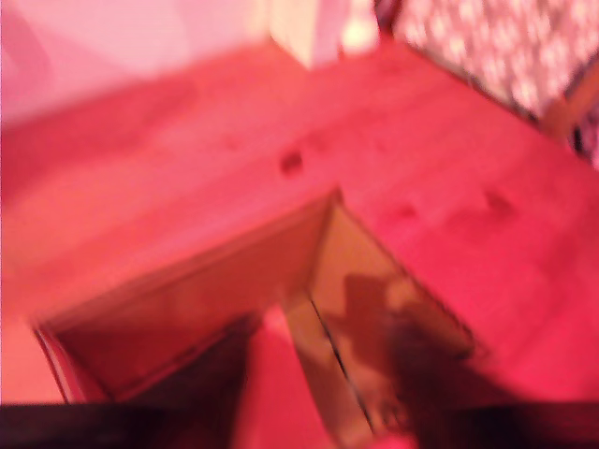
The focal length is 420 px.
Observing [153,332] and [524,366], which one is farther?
[524,366]

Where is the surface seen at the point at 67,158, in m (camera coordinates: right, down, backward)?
(-0.240, -0.071, -0.435)

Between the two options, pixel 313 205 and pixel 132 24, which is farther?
pixel 132 24

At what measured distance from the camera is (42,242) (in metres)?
0.374

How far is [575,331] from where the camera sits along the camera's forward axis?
38.0 cm

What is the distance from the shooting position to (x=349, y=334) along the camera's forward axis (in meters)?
0.274

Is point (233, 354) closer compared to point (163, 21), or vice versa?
point (233, 354)

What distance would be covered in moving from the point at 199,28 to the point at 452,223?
0.381 meters

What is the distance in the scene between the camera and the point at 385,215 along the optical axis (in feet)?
1.427

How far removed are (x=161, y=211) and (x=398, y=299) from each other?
10.94 inches

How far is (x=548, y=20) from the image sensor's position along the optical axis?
20.55 inches

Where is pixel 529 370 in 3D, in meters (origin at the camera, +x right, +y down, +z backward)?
(0.189, 0.119, -0.354)

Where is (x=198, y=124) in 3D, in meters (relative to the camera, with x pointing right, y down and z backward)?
(-0.119, -0.119, -0.486)

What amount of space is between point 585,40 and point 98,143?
1.885 ft

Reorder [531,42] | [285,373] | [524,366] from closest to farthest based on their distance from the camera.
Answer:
[285,373] → [524,366] → [531,42]

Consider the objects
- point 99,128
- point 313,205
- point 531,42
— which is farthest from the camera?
point 531,42

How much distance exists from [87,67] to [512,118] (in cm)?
52.1

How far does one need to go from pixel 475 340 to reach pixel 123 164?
1.260ft

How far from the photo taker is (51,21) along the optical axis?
0.415 m

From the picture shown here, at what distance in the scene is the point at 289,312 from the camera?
0.310m

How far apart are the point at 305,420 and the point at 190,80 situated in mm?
425

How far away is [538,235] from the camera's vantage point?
1.451ft

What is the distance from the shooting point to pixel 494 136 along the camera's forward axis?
0.531m
